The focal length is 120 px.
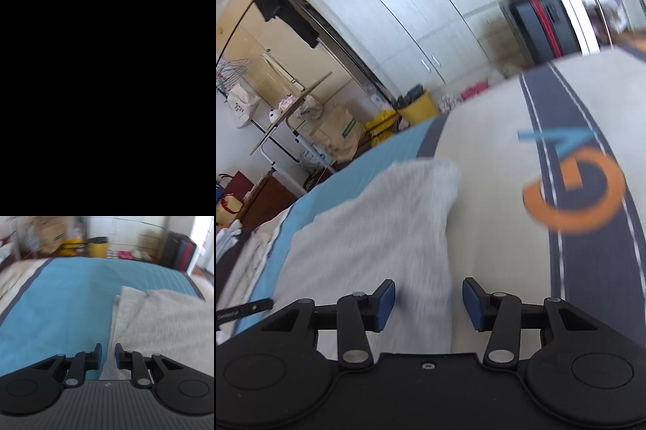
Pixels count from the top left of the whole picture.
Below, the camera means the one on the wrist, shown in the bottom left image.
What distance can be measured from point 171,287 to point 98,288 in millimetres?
199

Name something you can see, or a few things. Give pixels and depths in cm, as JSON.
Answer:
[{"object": "bed", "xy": [52, 301], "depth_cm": 24.0}, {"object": "smooth matt cotton-like bedcover", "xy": [66, 301], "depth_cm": 24.1}]

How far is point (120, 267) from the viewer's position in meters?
0.340

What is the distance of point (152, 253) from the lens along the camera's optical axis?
60.49 inches

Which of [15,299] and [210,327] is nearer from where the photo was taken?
[210,327]

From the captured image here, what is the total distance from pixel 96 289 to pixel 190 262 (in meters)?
1.054

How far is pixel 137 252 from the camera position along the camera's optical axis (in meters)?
1.405

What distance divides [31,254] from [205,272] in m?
2.948

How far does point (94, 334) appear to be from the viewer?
19.8 centimetres

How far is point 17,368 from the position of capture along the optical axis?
146 mm

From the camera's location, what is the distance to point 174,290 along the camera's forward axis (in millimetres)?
284

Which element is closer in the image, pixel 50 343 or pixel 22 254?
pixel 50 343

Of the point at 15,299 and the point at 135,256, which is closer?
the point at 15,299

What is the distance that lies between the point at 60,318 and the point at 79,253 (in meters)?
1.431

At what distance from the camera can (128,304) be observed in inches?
7.99

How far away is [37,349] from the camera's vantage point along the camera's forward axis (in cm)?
17.3

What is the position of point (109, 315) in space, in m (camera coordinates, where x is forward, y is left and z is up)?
(0.224, -0.005, 0.013)

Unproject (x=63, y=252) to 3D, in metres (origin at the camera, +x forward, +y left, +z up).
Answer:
(1.277, 0.545, 0.876)
